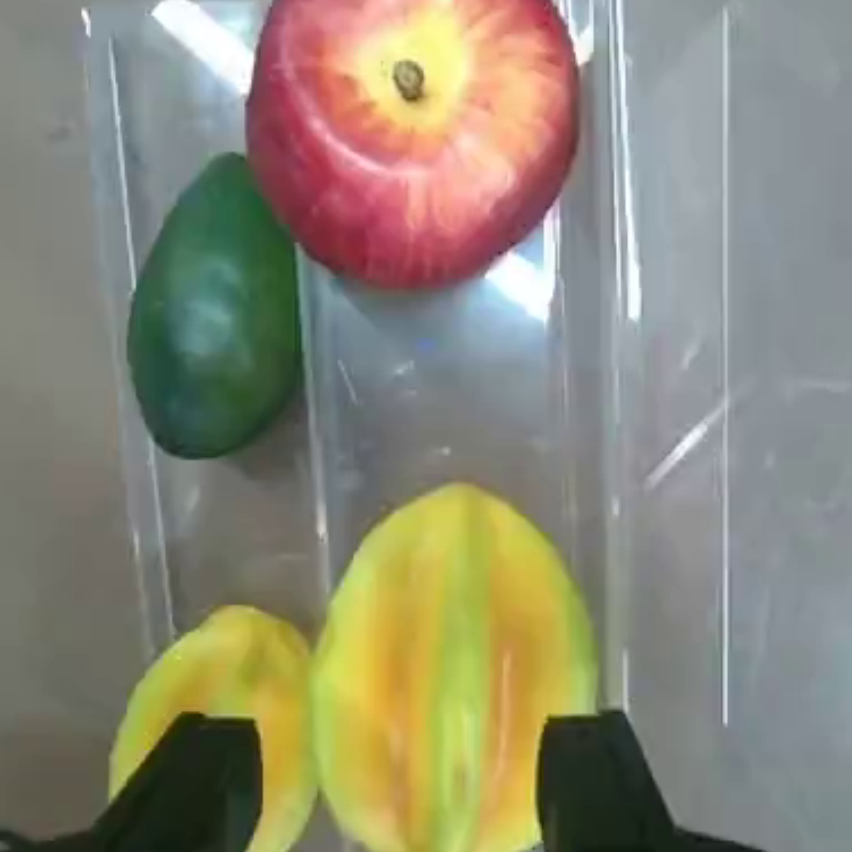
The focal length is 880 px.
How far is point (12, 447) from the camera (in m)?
0.36
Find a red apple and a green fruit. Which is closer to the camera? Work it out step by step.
Red apple: pixel (413, 100), depth ≈ 18.2 cm
Green fruit: pixel (209, 334), depth ≈ 26.4 cm
Compare the depths: 18.2 < 26.4
Answer: red apple
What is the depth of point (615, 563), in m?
0.36
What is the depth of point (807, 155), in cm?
33.5
